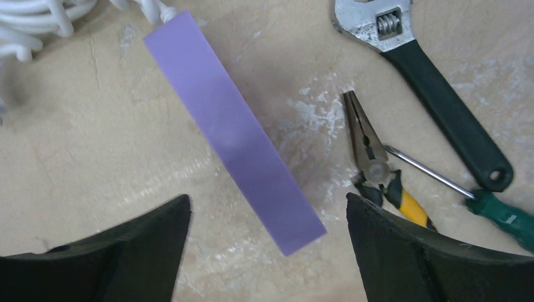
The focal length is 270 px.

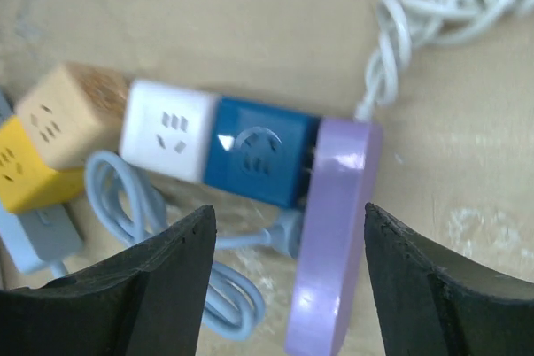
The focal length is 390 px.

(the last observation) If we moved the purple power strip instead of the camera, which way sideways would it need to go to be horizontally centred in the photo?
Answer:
left
